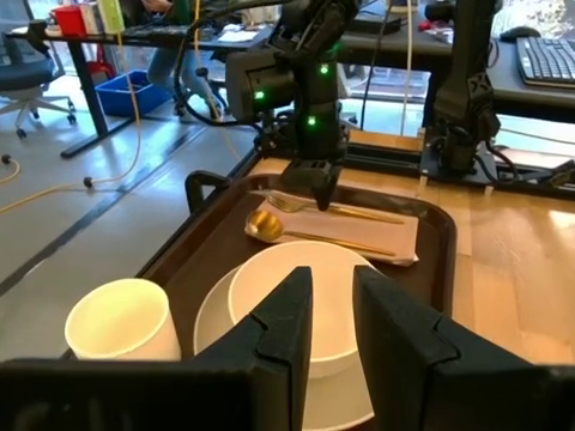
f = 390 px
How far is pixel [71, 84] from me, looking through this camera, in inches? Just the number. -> 132.7
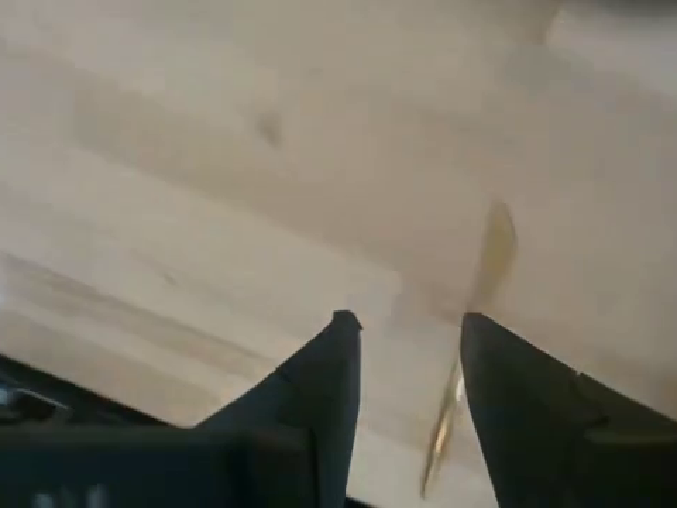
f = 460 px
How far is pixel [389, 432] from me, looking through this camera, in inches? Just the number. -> 12.6
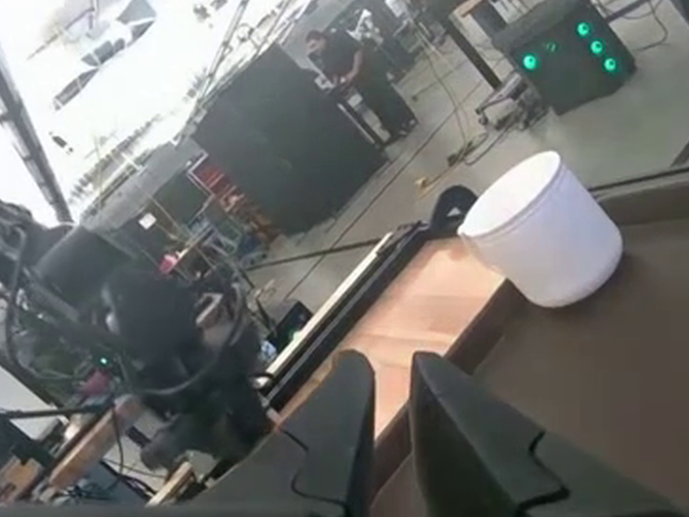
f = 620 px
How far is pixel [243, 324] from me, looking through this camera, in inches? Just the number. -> 21.7
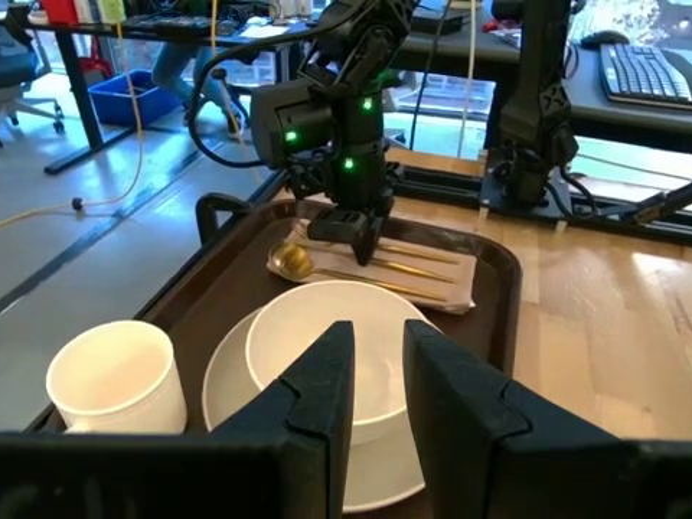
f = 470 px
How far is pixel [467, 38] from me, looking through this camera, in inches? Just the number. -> 37.9
